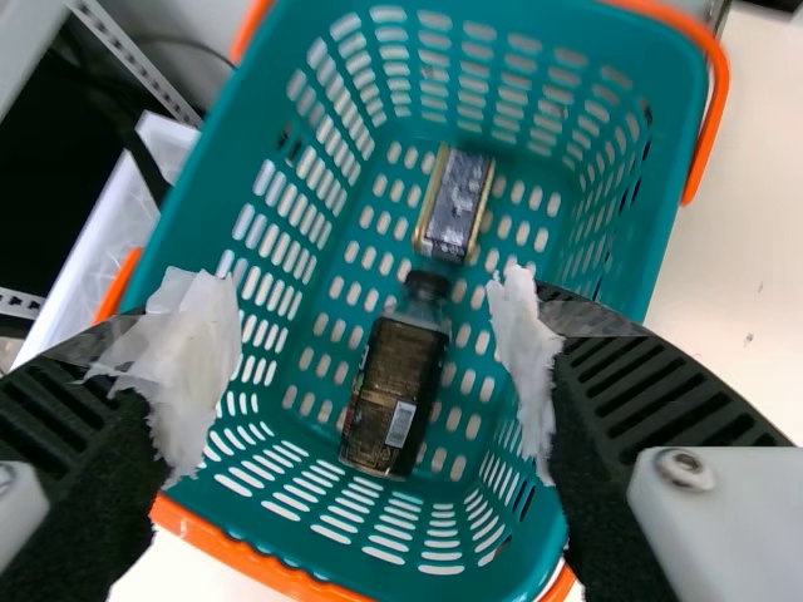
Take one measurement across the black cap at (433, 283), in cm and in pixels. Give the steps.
Actual size ≈ 3.8 cm
Opposite edges: (406, 276), (450, 288)
Size in pixels = √((450 - 406)² + (288 - 276)²) = 46 px
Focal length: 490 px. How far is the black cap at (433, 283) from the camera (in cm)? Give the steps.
Depth = focal length · actual size / size in pixels = 490 · 3.8 / 46 = 40.5 cm
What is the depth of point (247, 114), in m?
0.301
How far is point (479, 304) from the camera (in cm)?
44.1
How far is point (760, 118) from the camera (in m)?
0.317
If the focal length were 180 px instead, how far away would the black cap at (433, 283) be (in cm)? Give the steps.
Depth = focal length · actual size / size in pixels = 180 · 3.8 / 46 = 14.9 cm
